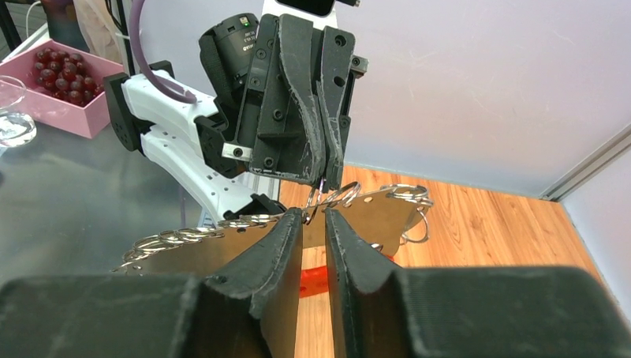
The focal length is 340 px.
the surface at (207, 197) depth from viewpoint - 45.5 centimeters.
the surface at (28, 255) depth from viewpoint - 47.7 centimeters.
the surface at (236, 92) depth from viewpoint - 29.5 centimeters.
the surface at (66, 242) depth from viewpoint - 50.1 centimeters.
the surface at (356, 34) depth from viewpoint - 57.4 centimeters.
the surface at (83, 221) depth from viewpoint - 52.6 centimeters.
